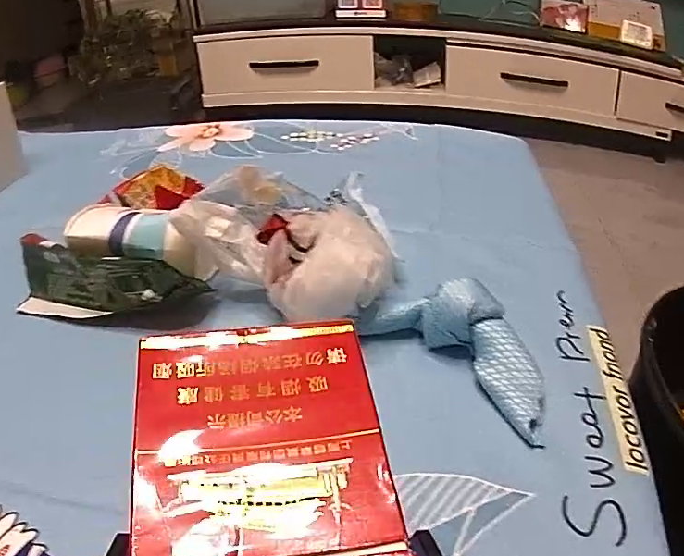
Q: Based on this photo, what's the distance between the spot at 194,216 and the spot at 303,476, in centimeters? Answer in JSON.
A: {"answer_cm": 23.6}
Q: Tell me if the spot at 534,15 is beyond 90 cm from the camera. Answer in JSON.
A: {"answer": true}
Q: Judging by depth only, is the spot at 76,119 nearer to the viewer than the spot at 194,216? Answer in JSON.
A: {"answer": false}
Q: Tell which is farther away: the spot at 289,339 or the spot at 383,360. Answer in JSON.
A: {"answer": "spot at 383,360"}
